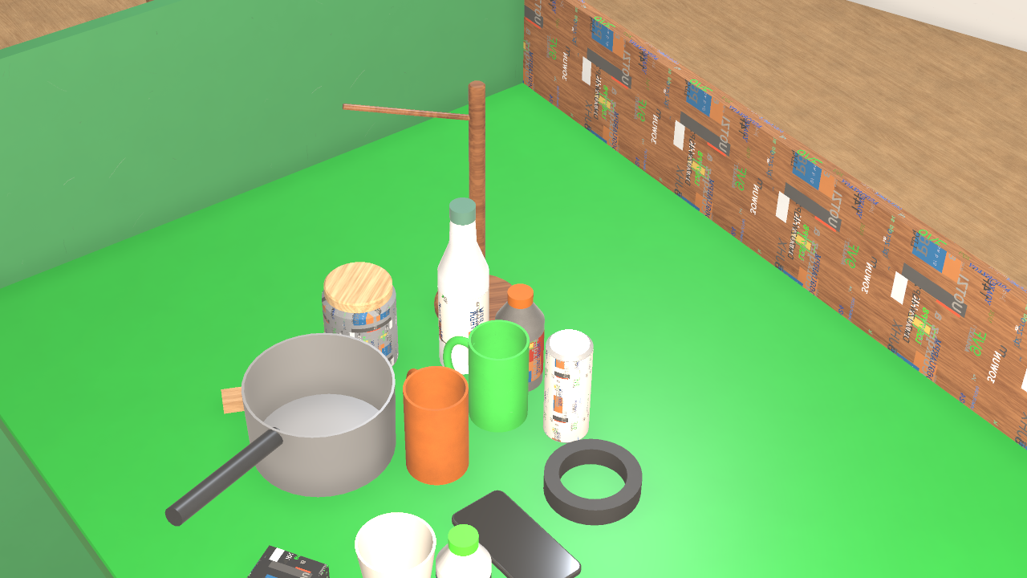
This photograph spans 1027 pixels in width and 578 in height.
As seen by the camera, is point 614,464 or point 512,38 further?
point 512,38

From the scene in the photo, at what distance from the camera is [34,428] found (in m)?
1.862

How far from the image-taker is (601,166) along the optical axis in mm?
2278

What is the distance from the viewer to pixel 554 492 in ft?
5.778

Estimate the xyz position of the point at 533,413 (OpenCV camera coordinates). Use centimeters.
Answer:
(2.3, 14.6, 189.1)

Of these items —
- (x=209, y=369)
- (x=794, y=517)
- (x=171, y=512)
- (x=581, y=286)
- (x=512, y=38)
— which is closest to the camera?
(x=171, y=512)

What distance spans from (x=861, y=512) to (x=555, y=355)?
379 millimetres

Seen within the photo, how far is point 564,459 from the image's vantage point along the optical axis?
1800mm

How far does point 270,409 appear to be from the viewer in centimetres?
187.5

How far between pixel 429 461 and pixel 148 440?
13.19 inches

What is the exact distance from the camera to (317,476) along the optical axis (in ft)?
5.781

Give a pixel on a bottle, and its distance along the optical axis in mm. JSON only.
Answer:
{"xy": [461, 282], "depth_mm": 1852}

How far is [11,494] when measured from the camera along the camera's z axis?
225.2 centimetres

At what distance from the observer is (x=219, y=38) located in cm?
205.8

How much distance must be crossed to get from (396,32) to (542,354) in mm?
579

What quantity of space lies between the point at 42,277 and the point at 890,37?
258.8 cm

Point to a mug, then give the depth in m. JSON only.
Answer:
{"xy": [436, 429], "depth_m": 1.744}

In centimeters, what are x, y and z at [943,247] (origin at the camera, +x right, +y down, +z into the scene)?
(49.1, -4.7, 184.3)

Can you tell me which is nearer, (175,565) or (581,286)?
(175,565)
